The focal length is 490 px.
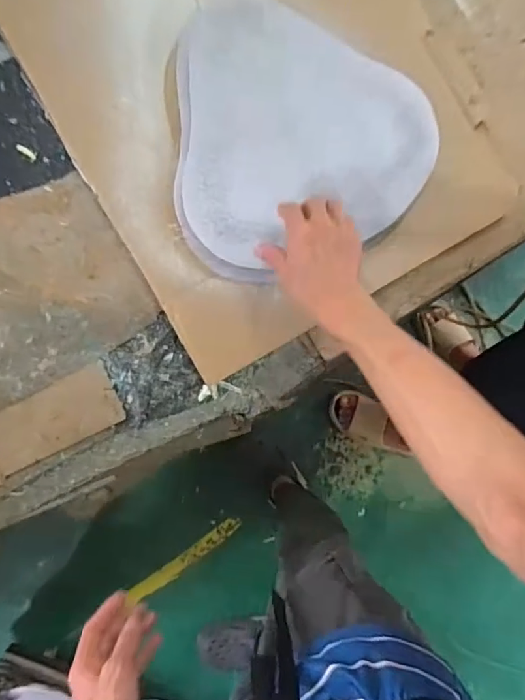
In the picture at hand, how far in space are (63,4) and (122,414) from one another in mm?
530

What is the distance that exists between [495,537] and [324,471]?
103.5 centimetres

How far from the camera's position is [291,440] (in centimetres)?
135.3

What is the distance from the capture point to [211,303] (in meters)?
0.622

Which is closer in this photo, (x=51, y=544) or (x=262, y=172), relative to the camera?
(x=262, y=172)

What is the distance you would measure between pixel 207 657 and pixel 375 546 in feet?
1.702

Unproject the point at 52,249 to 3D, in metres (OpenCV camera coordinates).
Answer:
(-0.265, -0.127, 0.611)

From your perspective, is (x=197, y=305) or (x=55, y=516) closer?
(x=197, y=305)

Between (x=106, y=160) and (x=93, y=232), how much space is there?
0.306 feet

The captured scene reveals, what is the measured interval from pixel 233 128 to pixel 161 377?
0.331 metres

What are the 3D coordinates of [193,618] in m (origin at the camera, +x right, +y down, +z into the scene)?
(-0.180, 0.701, 1.276)

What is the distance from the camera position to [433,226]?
65.8 cm

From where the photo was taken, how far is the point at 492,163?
2.212ft

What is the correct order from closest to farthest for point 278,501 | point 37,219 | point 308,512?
point 37,219
point 308,512
point 278,501

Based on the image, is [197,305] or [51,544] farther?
[51,544]

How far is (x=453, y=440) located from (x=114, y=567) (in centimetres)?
119.2

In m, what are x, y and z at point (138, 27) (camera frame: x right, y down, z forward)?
(-0.161, -0.418, 0.625)

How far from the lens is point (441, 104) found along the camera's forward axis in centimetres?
65.9

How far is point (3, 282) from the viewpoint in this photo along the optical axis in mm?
594

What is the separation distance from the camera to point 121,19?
2.046ft

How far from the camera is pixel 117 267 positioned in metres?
0.624

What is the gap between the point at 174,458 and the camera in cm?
134.7

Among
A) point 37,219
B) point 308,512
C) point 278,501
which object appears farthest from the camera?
point 278,501
